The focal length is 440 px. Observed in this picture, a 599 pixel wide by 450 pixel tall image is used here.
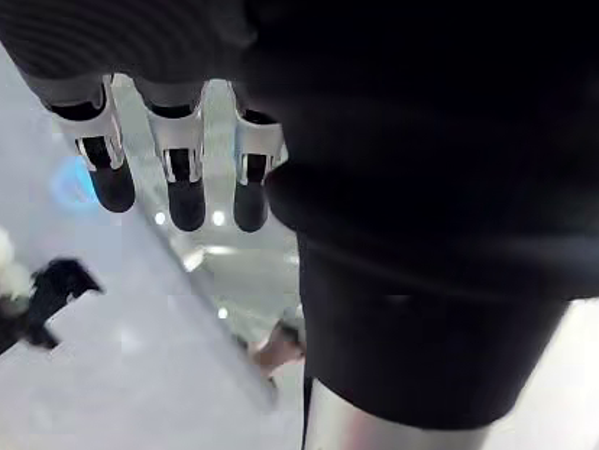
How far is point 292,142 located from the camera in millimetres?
69

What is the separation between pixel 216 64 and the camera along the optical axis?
73 mm

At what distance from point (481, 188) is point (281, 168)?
1.21 inches

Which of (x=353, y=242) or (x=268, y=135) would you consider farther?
(x=268, y=135)

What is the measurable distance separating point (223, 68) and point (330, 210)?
0.029m

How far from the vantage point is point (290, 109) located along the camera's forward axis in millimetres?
66

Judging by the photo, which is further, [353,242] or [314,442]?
[314,442]

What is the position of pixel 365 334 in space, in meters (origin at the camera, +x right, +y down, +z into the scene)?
(0.011, 0.018, 0.069)

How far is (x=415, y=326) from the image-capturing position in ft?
0.216

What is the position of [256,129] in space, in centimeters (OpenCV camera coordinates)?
(-1.4, -3.0, 14.5)

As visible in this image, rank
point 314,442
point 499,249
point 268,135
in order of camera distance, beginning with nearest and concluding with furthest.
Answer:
point 499,249, point 314,442, point 268,135

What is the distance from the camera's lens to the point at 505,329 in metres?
0.066

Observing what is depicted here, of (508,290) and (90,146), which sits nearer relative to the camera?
(508,290)

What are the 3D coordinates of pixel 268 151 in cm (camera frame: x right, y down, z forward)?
(-1.1, -2.5, 15.5)

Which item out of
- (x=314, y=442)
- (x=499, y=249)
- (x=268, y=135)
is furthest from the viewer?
(x=268, y=135)

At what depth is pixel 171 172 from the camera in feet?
0.559

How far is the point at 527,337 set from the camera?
69 millimetres

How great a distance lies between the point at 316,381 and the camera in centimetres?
8.2

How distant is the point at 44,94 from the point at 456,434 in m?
0.122

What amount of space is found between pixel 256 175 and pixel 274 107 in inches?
3.89

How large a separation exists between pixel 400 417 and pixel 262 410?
65.1cm

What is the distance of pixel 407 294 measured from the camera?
0.065 meters

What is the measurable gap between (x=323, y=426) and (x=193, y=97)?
9.5cm
